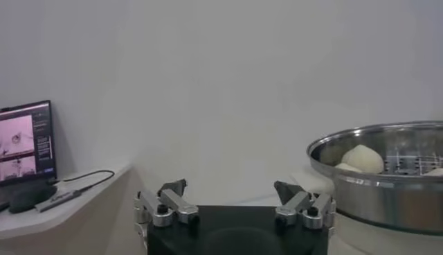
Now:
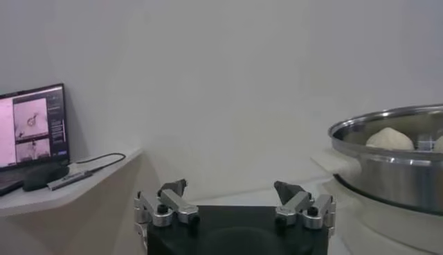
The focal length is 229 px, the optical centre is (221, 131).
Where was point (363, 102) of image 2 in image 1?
[342, 117]
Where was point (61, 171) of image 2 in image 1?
[49, 191]
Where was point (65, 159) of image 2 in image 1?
[51, 176]
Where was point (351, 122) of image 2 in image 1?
[327, 139]
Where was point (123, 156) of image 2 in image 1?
[112, 174]
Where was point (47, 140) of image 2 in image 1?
[33, 157]
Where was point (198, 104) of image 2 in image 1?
[185, 120]
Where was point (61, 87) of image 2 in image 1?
[48, 104]
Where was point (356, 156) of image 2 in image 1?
[330, 175]
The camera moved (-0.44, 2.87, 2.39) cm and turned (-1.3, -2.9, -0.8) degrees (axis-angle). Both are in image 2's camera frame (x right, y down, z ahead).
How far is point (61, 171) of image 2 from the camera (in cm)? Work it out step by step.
Same point in image 1: (49, 191)
Lens distortion: small
Corrected for the turn = (49, 191) rotated by (1.3, 2.9, 0.8) degrees = (67, 181)
Shift in y = 181 - 171 = 10 px
Pixels from centre = 181 - 131 = 50 px
Depth = (focal length * move down - pixels from centre * move ahead) / shift = (229 * 2.87 - 50 * 2.39) / 10 = (657.23 - 119.5) / 10 = 537.73 / 10 = 53.8 cm
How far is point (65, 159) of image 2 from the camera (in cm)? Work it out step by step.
Same point in image 1: (51, 176)
Lens distortion: small
Corrected for the turn = (51, 176) rotated by (1.3, 2.9, 0.8) degrees = (68, 167)
Shift in y = 167 - 159 = 8 px, too small to triangulate
Depth by eye: about 70.4 cm
